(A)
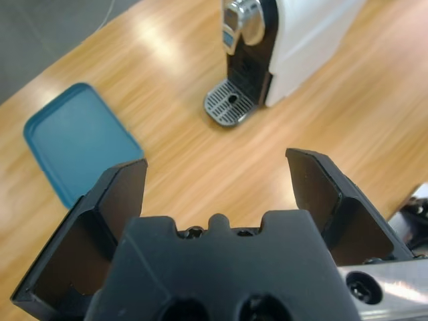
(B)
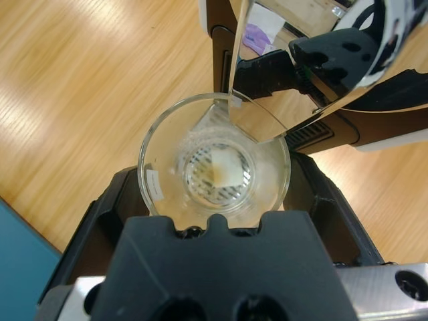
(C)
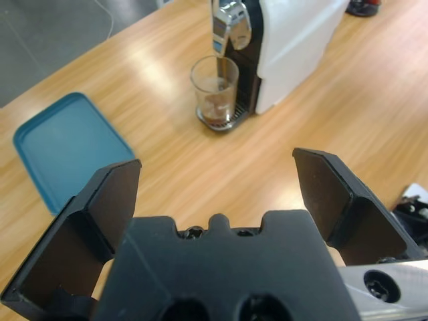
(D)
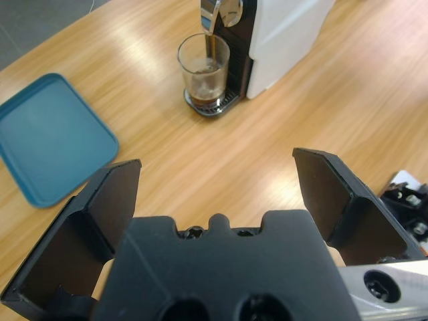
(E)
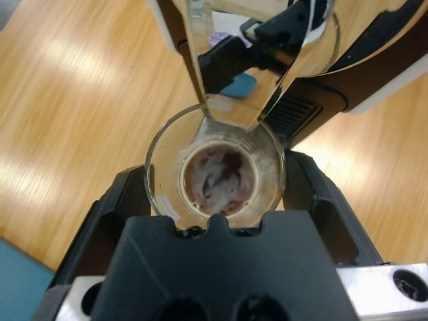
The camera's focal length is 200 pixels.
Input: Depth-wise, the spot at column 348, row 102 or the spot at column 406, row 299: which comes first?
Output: spot at column 406, row 299
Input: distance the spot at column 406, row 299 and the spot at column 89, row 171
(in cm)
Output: 25.8
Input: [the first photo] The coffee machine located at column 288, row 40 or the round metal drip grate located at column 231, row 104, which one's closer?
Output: coffee machine
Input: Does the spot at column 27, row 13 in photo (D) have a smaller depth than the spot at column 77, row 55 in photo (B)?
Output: No.
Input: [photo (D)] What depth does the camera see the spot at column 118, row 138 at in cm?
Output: 35.8
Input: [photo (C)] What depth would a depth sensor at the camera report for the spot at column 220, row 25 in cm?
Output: 24.5
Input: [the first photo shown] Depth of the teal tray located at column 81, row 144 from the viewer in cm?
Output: 39.2
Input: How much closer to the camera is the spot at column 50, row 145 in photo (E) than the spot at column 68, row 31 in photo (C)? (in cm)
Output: 141.5
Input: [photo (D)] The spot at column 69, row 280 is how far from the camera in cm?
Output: 6.7
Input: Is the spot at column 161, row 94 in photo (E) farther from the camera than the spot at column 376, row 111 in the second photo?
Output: Yes.
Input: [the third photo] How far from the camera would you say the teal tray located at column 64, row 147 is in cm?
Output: 39.0
